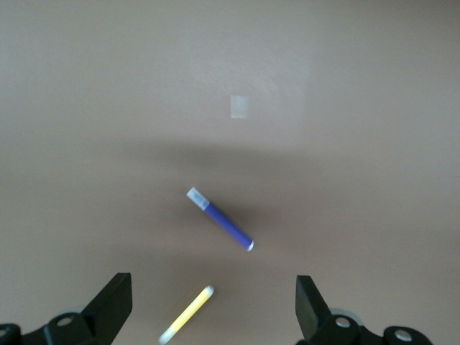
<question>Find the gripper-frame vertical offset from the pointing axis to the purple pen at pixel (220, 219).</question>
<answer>Move the gripper 2.9 cm down.</answer>
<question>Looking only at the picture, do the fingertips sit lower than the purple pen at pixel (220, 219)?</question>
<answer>Yep.</answer>
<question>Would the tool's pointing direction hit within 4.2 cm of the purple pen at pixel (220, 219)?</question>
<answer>yep</answer>
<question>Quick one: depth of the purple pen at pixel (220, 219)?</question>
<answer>I'd estimate 43.0 cm.</answer>
